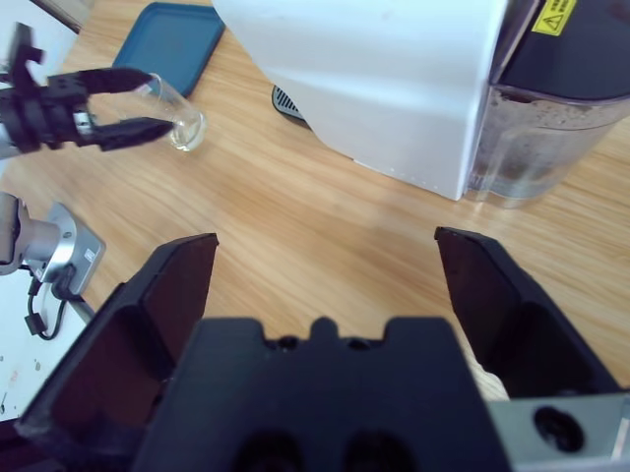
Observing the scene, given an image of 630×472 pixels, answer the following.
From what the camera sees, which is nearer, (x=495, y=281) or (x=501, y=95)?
(x=495, y=281)

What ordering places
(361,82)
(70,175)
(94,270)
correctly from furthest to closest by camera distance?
(70,175)
(94,270)
(361,82)

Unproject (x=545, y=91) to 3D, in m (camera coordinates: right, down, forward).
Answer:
(0.101, -0.072, 0.130)

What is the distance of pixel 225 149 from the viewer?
1.385 ft

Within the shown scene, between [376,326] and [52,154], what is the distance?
0.743 meters

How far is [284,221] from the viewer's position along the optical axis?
1.195 ft

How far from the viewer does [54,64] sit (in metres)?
0.674

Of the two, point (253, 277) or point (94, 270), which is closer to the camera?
point (253, 277)

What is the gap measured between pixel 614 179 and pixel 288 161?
33.2 cm

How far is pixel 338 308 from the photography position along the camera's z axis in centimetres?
31.9

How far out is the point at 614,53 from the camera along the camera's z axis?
12.1 cm

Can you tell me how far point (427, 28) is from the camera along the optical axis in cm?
13.3

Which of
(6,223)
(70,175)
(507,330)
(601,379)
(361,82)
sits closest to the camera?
(601,379)

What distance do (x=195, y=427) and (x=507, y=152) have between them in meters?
0.217

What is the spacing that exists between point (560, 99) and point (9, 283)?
0.893 m

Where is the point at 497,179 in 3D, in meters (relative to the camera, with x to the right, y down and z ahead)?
(0.137, -0.055, 0.230)

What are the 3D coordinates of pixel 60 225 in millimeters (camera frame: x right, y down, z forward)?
(-453, -41, 497)

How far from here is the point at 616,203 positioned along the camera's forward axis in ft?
0.810

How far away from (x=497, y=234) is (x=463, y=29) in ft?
0.663

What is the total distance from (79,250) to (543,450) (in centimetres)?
62.9

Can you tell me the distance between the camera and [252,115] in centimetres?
41.6

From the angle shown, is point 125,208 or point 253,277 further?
point 125,208

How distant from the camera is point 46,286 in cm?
52.2
